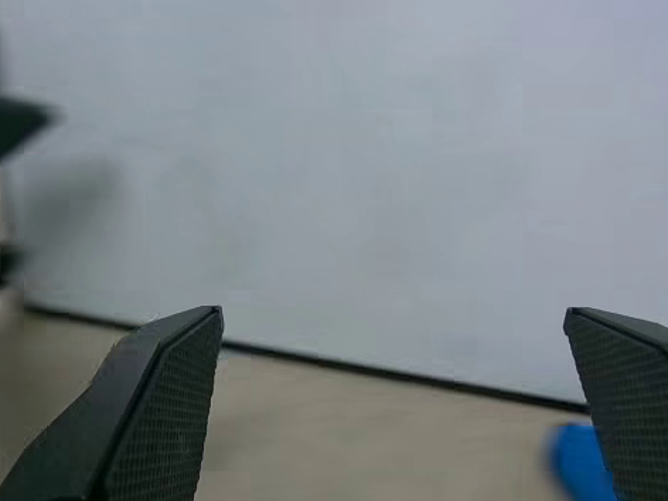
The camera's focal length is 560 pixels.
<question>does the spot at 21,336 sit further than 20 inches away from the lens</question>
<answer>No.</answer>
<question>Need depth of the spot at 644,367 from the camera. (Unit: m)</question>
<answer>0.077 meters.</answer>
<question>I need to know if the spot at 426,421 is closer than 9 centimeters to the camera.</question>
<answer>No.</answer>
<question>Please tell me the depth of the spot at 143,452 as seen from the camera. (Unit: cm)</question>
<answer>It's roughly 6.5 centimeters from the lens.</answer>
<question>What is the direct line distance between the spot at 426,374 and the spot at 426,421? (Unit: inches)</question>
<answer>It comes to 0.9 inches.</answer>
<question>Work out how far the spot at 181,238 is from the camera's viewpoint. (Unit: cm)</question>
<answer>Estimated at 22.6 centimeters.</answer>
